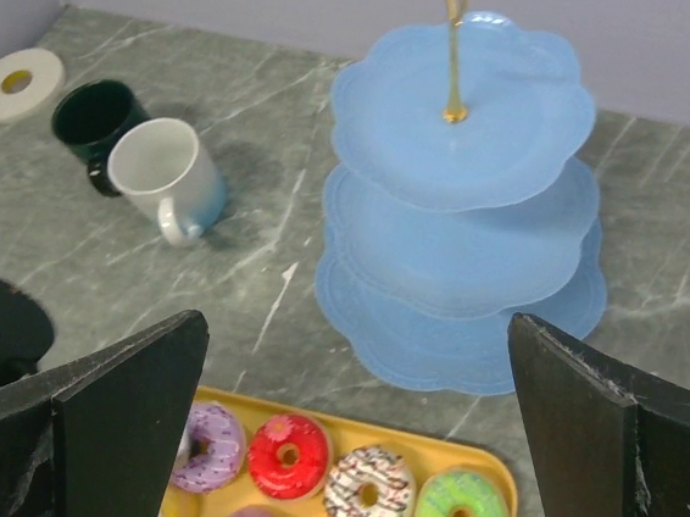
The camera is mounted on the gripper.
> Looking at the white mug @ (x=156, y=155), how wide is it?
81 mm
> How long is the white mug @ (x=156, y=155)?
118 mm
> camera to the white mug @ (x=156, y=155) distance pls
532 mm
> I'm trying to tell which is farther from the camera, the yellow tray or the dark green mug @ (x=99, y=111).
The dark green mug
